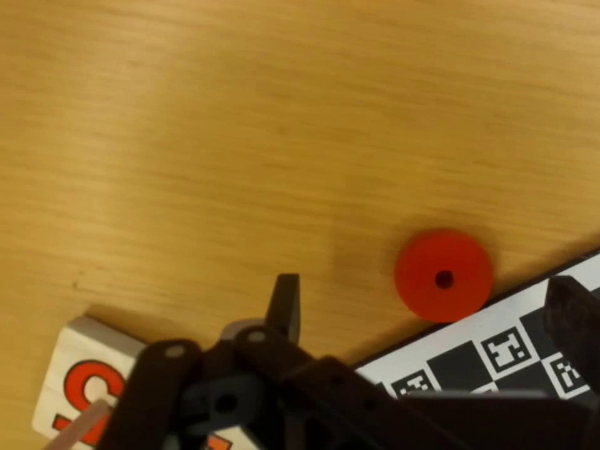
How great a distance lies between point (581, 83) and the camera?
155 mm

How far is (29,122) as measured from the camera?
18.3 cm

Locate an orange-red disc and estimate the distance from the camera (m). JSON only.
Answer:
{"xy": [441, 260], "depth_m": 0.167}

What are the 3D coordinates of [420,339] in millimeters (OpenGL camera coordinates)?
(48, -46, -178)

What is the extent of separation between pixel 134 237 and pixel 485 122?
0.142 metres

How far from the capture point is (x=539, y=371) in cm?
17.3

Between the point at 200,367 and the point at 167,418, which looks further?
the point at 200,367

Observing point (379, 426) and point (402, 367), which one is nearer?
point (379, 426)

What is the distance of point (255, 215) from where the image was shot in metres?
0.181

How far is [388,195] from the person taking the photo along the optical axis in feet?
0.566

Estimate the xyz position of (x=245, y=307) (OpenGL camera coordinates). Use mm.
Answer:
(-22, -34, -190)

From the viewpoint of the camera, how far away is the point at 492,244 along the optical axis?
17.2 cm

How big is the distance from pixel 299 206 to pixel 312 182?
0.41 inches

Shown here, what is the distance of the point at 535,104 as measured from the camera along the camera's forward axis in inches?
6.24

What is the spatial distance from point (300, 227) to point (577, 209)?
10.5 cm

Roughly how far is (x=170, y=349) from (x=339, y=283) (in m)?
0.088

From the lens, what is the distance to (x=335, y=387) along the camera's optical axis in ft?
0.290

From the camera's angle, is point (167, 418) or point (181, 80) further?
point (181, 80)
